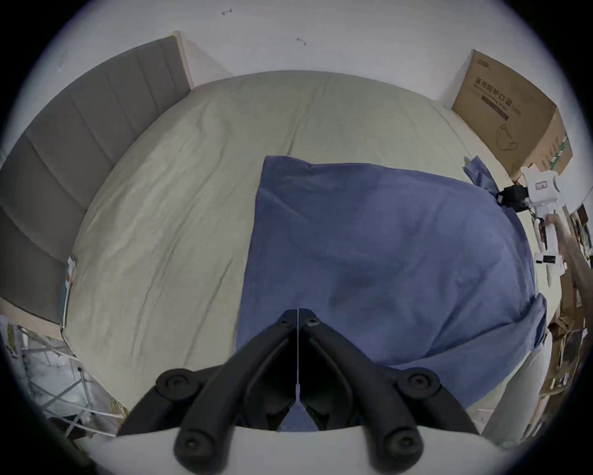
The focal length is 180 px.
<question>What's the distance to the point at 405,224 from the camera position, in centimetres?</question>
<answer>Somewhere near 19.8 cm.</answer>
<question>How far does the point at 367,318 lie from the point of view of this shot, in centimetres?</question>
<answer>Its depth is about 15.4 cm.</answer>
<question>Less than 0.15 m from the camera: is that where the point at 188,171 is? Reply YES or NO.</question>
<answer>NO</answer>
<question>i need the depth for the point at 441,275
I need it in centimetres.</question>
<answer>Approximately 16.7 cm.</answer>
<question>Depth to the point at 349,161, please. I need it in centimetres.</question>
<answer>That's 24.9 cm.</answer>
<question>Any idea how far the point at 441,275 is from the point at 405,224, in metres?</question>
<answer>approx 0.082 m</answer>
